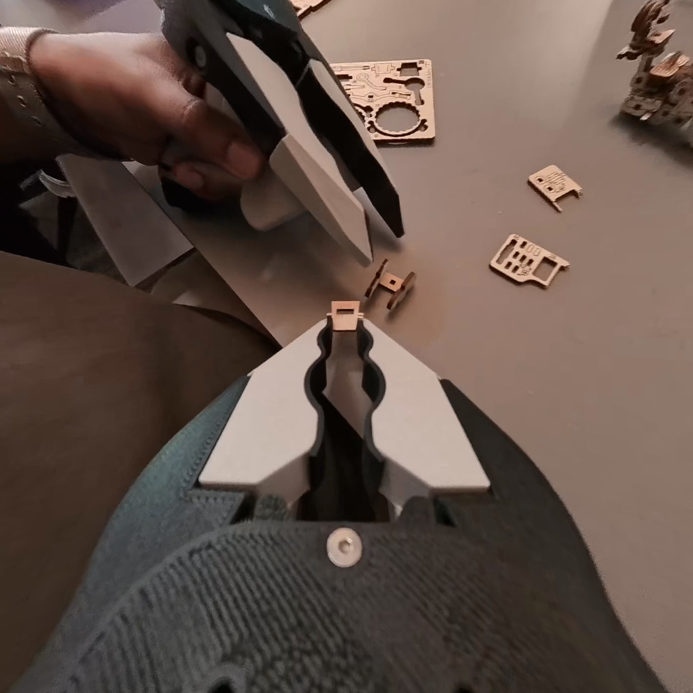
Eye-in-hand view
Which sits further from the lens, pixel <111, 310> or pixel <0, 6>?
A. pixel <0, 6> B. pixel <111, 310>
Answer: A.
Between pixel <370, 294> and the partly built wooden model seen at <660, 71>, how far is it?
A. 23 centimetres B. 73 centimetres C. 41 centimetres D. 129 centimetres
Answer: A.
how far between pixel <0, 6> and pixel <209, 390>
A. 17 centimetres B. 52 centimetres C. 30 centimetres
Answer: B.
What's the camera depth reading for the partly built wooden model seen at <660, 71>?
A. 78 centimetres B. 9 centimetres C. 38 centimetres D. 18 centimetres
Answer: D.
